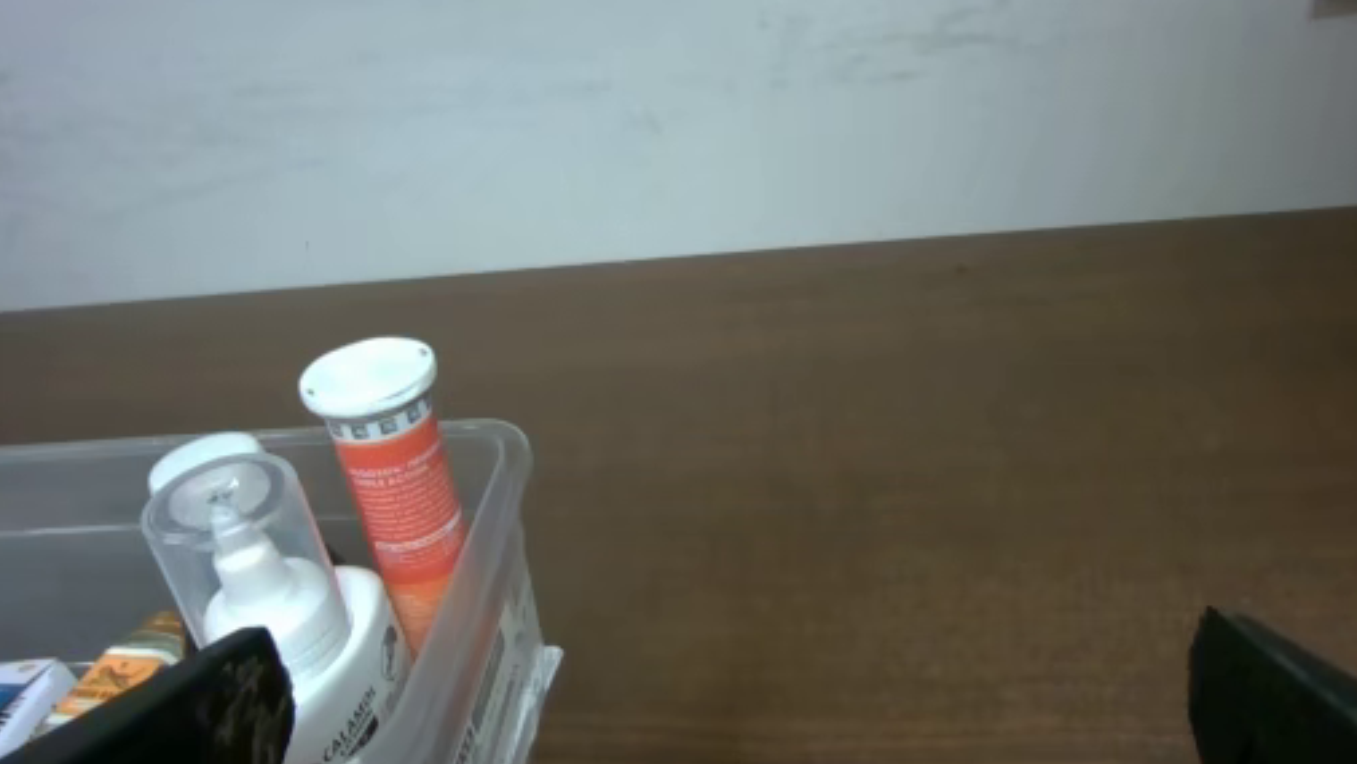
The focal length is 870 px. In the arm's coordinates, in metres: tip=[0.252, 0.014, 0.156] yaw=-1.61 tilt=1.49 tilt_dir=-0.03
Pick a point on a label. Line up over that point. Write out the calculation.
Label: pixel (392, 451)
Going straight down, the gripper lands: below the picture
Error right in the picture ≈ -0.087 m
Error up in the picture ≈ 0.120 m
Picture right, in the arm's axes = (cos(yaw), sin(yaw)) = (cos(-1.61), sin(-1.61)) = (-0.039, -0.999)
Picture up, in the arm's axes = (-sin(yaw), cos(yaw)) = (0.999, -0.039)
Move = error right · picture right + error up · picture up = -0.087 · (-0.039, -0.999) + 0.120 · (0.999, -0.039) = (0.123, 0.082) m
New position = tip + move = (0.252, 0.014) + (0.123, 0.082) = (0.375, 0.096) m
Distance to move = √(0.123² + 0.082²) = 0.148 m
Lined up before the move (within 0.02 m)? 0.148 ≥ 0.02, so no
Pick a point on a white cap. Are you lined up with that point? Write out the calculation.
White cap: pixel (368, 376)
Going straight down, the gripper lands: below the picture
Error right in the picture ≈ -0.091 m
Error up in the picture ≈ 0.129 m
Picture right, in the arm's axes = (cos(yaw), sin(yaw)) = (cos(-1.61), sin(-1.61)) = (-0.039, -0.999)
Picture up, in the arm's axes = (-sin(yaw), cos(yaw)) = (0.999, -0.039)
Move = error right · picture right + error up · picture up = -0.091 · (-0.039, -0.999) + 0.129 · (0.999, -0.039) = (0.132, 0.086) m
New position = tip + move = (0.252, 0.014) + (0.132, 0.086) = (0.384, 0.100) m
Distance to move = √(0.132² + 0.086²) = 0.158 m
Lined up (within 0.02 m)? 0.158 ≥ 0.02, so no
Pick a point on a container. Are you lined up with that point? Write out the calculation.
Container: pixel (4, 569)
Going straight down, the gripper lands: below the picture
Error right in the picture ≈ -0.269 m
Error up in the picture ≈ 0.168 m
Picture right, in the arm's axes = (cos(yaw), sin(yaw)) = (cos(-1.61), sin(-1.61)) = (-0.039, -0.999)
Picture up, in the arm's axes = (-sin(yaw), cos(yaw)) = (0.999, -0.039)
Move = error right · picture right + error up · picture up = -0.269 · (-0.039, -0.999) + 0.168 · (0.999, -0.039) = (0.178, 0.262) m
New position = tip + move = (0.252, 0.014) + (0.178, 0.262) = (0.430, 0.276) m
Distance to move = √(0.178² + 0.262²) = 0.317 m
Lined up (within 0.02 m)? 0.317 ≥ 0.02, so no
